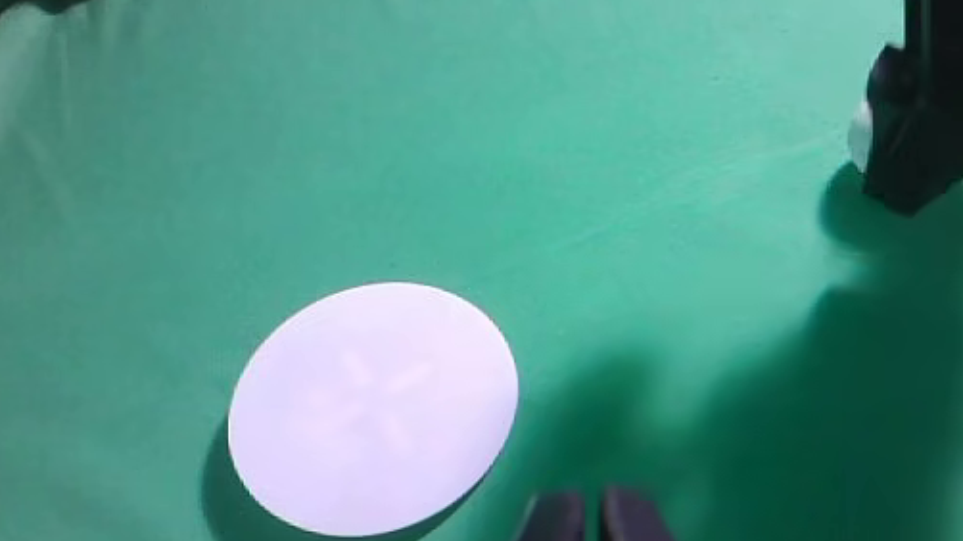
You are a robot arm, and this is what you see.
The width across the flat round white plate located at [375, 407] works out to one hundred eighteen millimetres.
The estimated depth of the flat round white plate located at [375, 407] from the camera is three hundred eighty-five millimetres.
